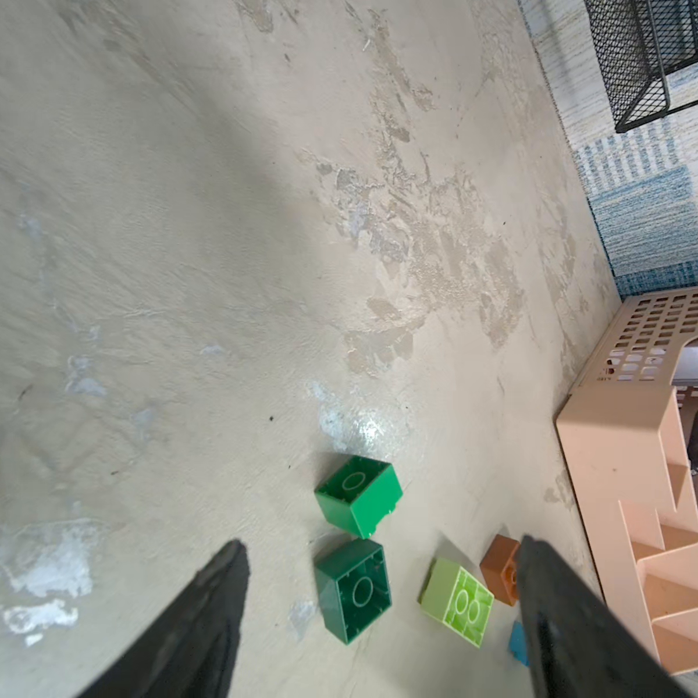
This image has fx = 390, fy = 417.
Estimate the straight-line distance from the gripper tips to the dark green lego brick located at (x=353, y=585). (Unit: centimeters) 11.7 cm.
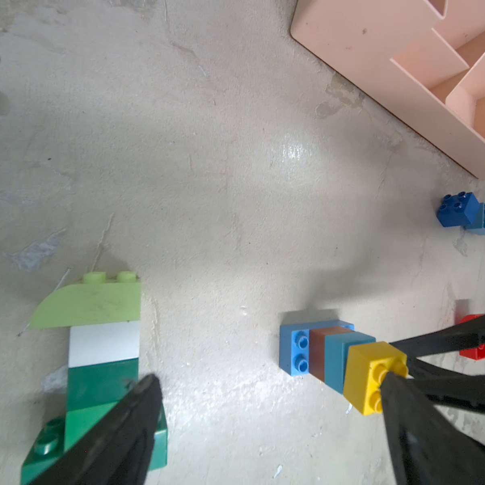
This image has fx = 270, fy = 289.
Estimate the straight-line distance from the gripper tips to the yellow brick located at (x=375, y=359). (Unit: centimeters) 7.9 cm.
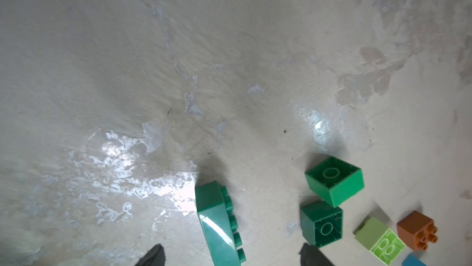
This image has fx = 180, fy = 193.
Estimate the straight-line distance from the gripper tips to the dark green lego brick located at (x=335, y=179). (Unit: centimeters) 10.0 cm.
